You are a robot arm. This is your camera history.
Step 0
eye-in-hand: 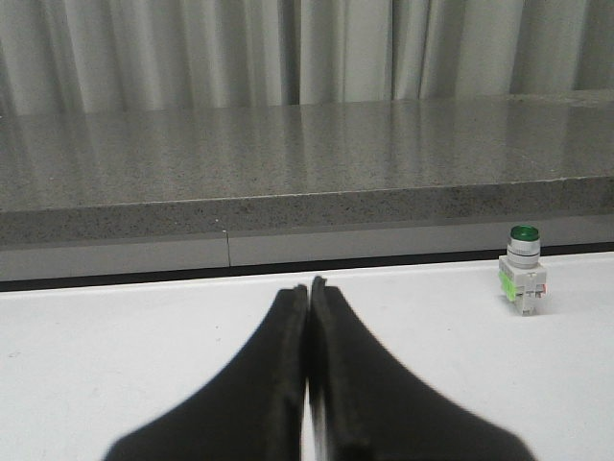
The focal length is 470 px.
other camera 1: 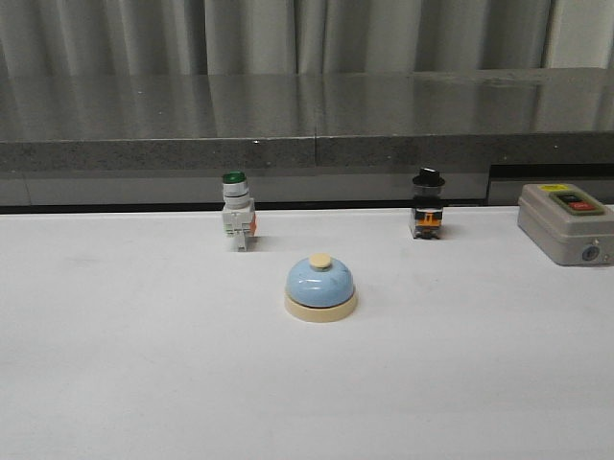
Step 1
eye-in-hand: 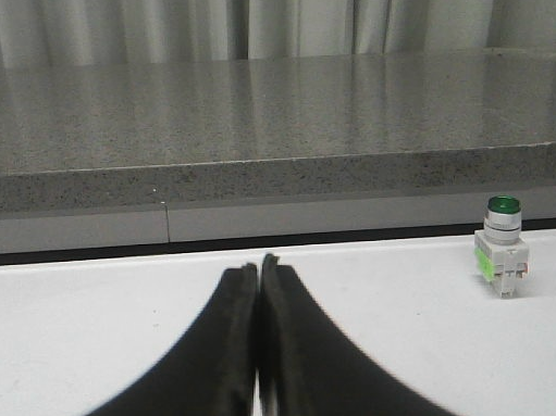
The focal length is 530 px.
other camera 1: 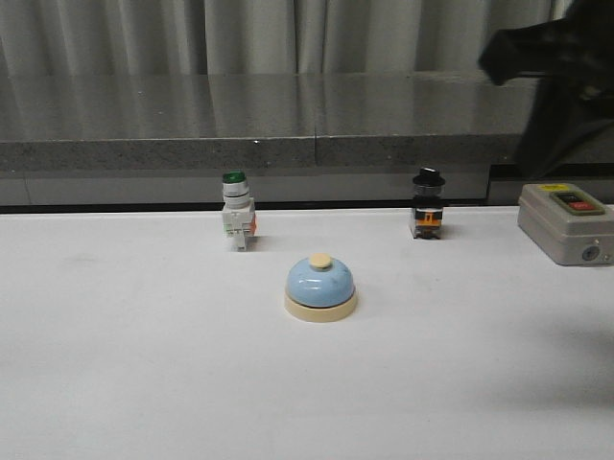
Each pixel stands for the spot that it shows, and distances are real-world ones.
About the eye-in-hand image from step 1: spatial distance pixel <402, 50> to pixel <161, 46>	49.2 cm
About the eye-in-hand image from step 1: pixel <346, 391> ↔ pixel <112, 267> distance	47.8 cm
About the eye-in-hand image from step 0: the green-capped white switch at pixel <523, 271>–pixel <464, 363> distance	10.7 cm
